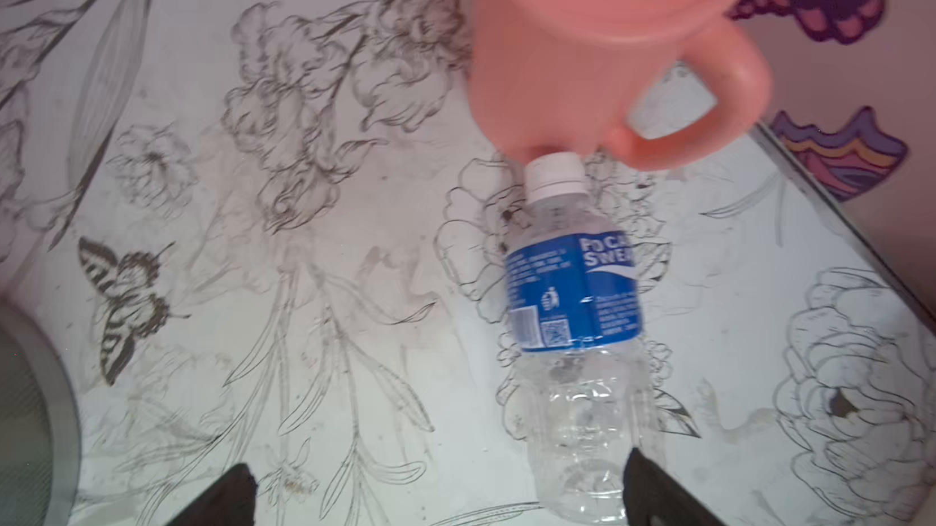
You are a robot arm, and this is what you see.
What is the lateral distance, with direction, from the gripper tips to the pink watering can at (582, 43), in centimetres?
right by 4.5
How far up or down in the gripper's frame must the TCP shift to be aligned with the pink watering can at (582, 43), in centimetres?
up by 9.4
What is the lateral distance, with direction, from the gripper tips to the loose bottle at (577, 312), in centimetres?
right by 6.1
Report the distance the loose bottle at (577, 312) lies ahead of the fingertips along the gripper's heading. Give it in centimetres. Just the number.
8.5
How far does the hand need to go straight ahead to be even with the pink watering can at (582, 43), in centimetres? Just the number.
7.8
